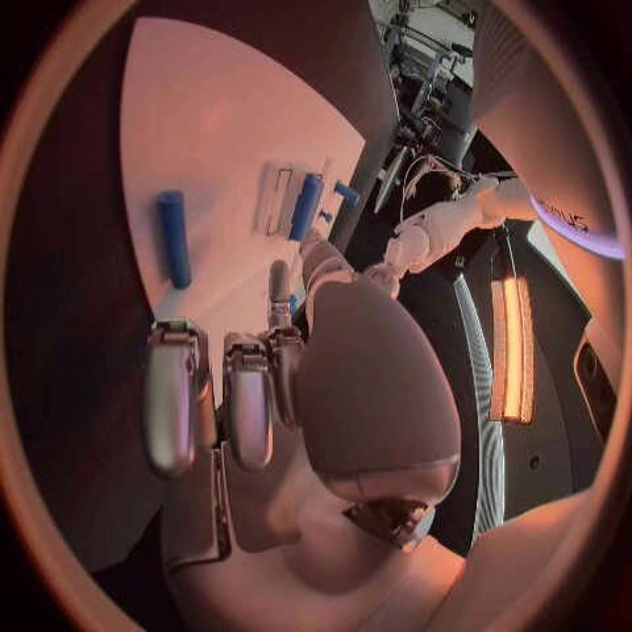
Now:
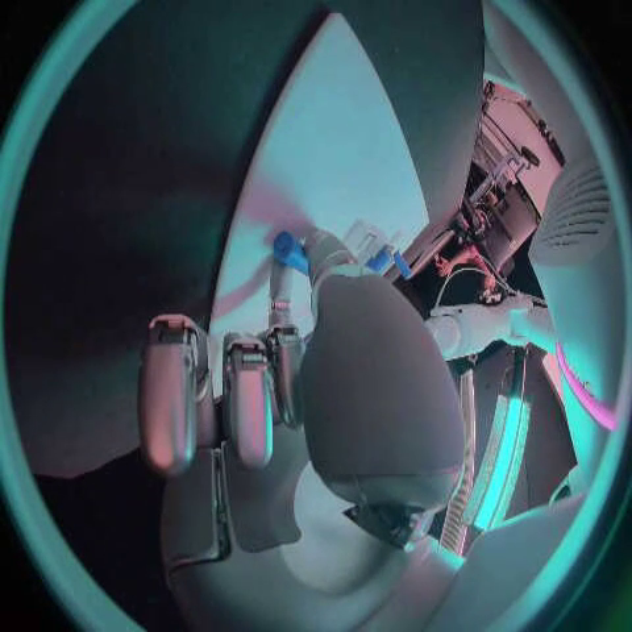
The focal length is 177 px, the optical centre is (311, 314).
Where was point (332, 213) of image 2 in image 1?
[226, 169]
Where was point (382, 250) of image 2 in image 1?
[307, 181]
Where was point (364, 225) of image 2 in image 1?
[275, 165]
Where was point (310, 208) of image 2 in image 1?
[197, 176]
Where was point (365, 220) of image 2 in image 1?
[275, 160]
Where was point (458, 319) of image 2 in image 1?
[424, 225]
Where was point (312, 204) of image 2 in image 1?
[198, 171]
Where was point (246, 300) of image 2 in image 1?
[182, 295]
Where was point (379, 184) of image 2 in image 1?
[269, 117]
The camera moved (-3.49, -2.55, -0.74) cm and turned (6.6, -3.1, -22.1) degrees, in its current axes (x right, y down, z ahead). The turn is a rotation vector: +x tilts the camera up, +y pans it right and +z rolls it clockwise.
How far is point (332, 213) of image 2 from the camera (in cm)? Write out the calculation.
In image 1: (226, 169)
Lens distortion: too large to triangulate
Estimated depth: about 11.5 cm
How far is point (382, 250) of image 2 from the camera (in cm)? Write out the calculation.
In image 1: (307, 181)
Lens distortion: too large to triangulate
Estimated depth: about 17.6 cm
